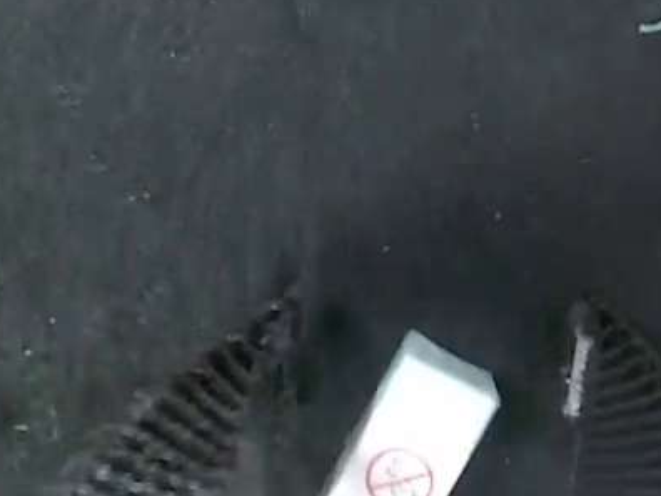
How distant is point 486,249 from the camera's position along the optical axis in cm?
12.2

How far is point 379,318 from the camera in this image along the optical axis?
0.418 feet

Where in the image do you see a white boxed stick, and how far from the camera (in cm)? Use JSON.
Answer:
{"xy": [394, 465], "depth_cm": 12.2}

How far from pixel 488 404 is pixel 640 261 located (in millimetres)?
33

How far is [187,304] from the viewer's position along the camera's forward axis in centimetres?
13.2

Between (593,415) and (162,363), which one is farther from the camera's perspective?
(162,363)

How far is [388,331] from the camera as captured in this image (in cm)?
12.8

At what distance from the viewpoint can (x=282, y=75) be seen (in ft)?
0.401

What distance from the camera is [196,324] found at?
132 millimetres

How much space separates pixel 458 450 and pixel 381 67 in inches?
2.44

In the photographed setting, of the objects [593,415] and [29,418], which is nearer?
[593,415]

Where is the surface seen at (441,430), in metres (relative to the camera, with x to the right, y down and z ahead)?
(0.018, 0.029, 0.120)

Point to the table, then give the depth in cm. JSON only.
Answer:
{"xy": [95, 30], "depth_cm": 12.8}

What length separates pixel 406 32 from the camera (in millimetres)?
118

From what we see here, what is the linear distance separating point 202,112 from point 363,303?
4.1 centimetres

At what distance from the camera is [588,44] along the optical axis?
11.4 cm

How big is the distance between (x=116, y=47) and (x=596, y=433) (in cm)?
9.5

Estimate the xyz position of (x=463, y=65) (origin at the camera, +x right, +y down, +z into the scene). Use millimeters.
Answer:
(21, -29, 117)
